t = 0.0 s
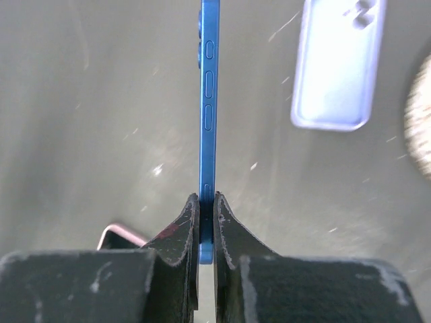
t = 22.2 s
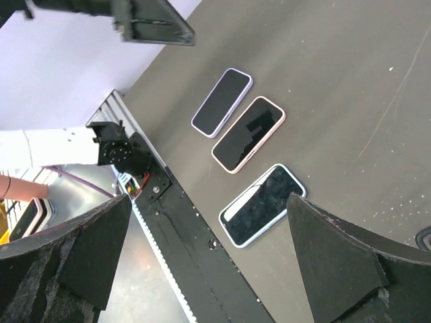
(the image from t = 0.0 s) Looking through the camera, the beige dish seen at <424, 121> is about 0.26 m away.
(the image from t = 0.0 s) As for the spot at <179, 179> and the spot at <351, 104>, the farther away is the spot at <179, 179>.
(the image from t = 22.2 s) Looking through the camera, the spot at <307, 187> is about 0.43 m away.
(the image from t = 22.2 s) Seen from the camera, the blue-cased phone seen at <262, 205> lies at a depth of 0.44 m.
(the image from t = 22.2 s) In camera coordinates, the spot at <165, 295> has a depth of 0.50 m.
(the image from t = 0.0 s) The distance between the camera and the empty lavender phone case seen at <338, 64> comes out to 0.29 m.
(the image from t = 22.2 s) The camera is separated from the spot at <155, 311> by 0.50 m.
